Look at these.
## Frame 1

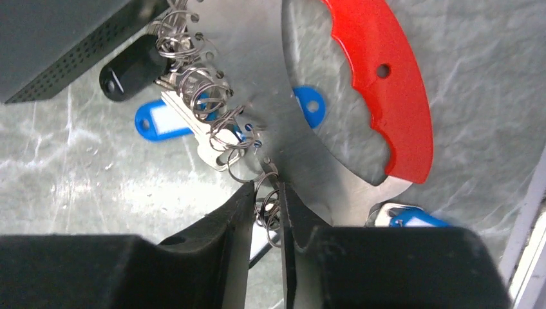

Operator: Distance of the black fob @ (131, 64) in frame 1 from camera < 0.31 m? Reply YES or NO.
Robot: YES
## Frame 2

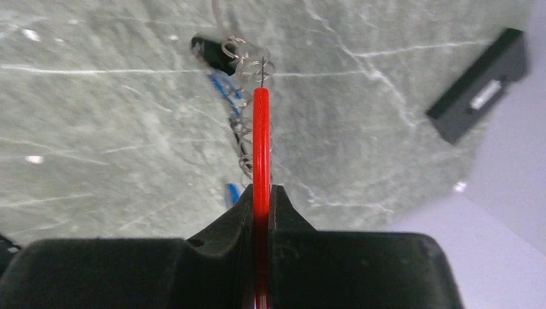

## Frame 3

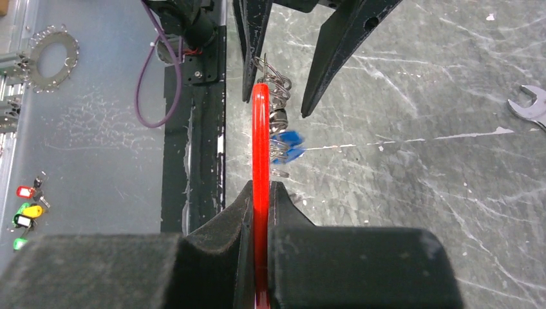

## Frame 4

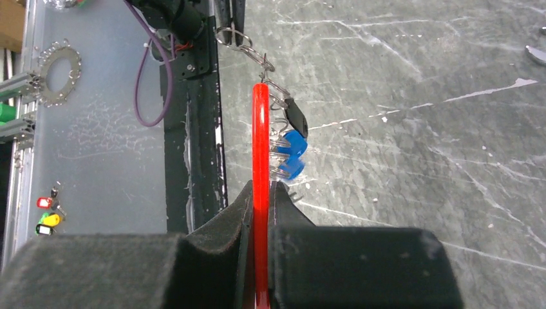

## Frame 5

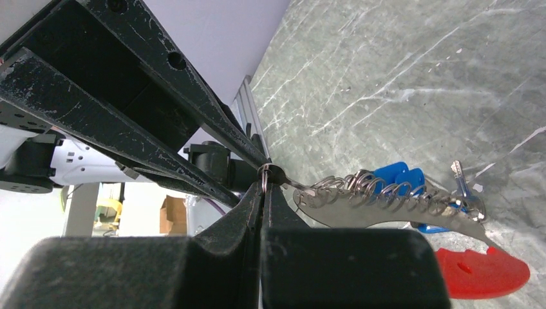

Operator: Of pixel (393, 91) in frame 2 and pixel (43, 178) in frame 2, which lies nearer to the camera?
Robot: pixel (43, 178) in frame 2
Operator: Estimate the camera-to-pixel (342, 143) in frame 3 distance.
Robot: 0.440 m
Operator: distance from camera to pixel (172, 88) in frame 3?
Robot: 0.535 m
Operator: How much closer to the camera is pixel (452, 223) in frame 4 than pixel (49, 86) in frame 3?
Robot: 0.280 m
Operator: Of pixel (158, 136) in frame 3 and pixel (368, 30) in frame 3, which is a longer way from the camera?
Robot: pixel (158, 136) in frame 3
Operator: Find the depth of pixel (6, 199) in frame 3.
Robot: 0.591 m
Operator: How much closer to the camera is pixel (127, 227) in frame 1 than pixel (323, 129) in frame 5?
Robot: 0.234 m
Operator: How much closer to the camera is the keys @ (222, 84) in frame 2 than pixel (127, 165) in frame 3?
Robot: 0.256 m
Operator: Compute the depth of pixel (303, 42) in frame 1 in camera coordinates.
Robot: 0.133 m
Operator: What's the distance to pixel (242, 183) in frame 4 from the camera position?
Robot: 0.448 m
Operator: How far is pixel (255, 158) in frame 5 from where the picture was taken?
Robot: 0.148 m
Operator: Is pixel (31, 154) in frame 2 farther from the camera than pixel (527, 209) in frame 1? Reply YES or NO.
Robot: YES
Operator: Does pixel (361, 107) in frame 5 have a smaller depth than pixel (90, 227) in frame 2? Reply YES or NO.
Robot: NO
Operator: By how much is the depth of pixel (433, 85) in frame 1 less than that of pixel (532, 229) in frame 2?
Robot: 0.410 m
